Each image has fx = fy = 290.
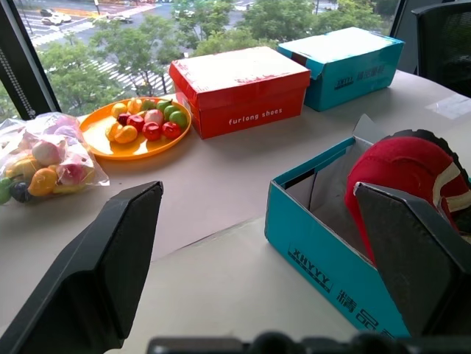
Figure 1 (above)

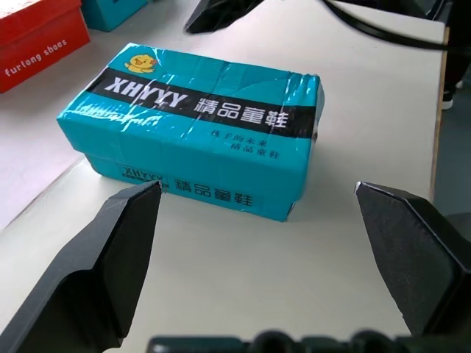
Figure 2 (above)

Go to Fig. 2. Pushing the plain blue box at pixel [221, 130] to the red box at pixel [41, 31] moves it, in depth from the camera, farther
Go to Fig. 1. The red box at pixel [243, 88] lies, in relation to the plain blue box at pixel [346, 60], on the left side of it in the image.
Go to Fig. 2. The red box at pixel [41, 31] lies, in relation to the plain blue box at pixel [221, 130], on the left side of it in the image.
